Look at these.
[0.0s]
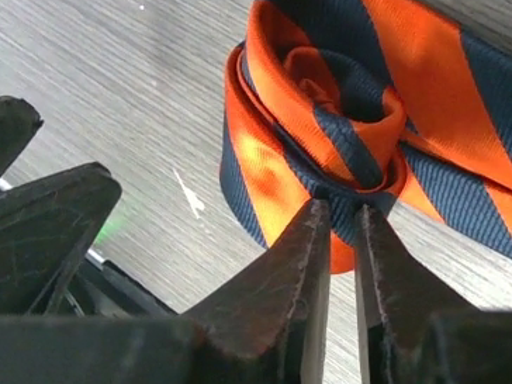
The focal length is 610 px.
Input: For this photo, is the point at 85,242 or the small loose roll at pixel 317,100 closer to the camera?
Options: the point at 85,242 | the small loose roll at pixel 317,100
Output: the small loose roll at pixel 317,100
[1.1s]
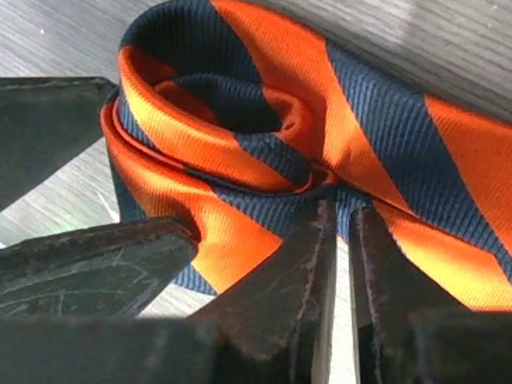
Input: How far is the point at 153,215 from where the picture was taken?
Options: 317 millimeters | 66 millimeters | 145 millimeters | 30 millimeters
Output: 145 millimeters
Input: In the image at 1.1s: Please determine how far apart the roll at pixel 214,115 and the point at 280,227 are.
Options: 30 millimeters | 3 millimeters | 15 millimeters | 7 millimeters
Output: 30 millimeters
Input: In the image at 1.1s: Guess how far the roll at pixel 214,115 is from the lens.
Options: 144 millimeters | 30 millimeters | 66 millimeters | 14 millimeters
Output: 144 millimeters
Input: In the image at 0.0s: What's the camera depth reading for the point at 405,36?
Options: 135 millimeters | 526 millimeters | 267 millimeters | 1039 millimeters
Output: 135 millimeters
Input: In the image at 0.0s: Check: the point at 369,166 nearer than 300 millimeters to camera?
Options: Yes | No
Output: Yes
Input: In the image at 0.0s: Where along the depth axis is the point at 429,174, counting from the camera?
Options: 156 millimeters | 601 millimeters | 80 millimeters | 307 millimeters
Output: 156 millimeters
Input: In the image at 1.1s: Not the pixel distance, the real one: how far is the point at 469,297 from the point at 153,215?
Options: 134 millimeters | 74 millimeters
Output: 74 millimeters
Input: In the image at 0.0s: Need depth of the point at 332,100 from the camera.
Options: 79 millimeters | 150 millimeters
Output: 150 millimeters
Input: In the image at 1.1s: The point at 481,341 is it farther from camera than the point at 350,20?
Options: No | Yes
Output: No
